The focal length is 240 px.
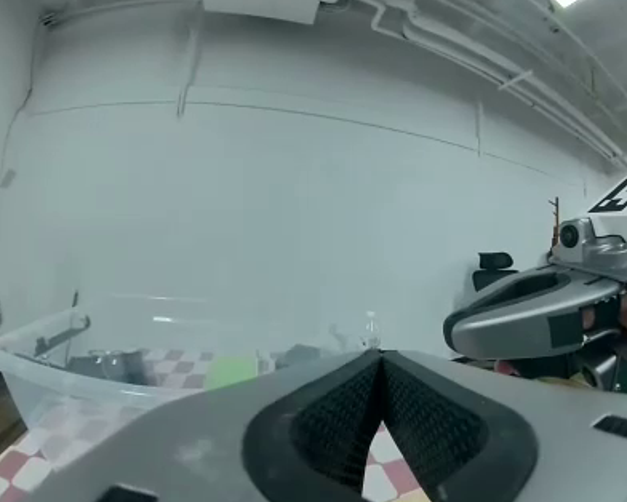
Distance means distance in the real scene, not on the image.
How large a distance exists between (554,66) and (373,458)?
367.2cm

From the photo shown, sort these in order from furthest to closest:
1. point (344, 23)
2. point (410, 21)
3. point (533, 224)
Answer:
1. point (533, 224)
2. point (344, 23)
3. point (410, 21)

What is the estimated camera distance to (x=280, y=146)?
168.4 cm

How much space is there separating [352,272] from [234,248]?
0.863 meters

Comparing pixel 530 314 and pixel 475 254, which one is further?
pixel 475 254

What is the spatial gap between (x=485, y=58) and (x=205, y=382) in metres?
2.741

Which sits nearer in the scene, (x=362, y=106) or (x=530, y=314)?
(x=530, y=314)

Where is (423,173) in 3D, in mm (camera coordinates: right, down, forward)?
(903, -658, 1819)

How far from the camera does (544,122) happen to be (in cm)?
198.4

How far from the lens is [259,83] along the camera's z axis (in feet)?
5.351

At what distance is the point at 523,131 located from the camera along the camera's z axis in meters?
1.942

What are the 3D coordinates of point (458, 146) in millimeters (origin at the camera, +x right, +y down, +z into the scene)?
(1309, -984, 1846)

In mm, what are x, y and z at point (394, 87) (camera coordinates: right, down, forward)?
(639, -1431, 1743)

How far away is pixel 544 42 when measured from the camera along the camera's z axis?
1.395 meters

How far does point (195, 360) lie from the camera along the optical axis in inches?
29.03

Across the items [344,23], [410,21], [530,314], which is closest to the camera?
[530,314]

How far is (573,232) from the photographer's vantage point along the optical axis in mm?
113

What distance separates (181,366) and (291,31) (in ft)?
7.725

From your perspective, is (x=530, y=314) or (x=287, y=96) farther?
(x=287, y=96)

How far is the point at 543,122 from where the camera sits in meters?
1.978

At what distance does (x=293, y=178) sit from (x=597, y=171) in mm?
5009

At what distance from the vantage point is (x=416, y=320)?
6.216ft

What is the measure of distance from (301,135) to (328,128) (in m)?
0.215
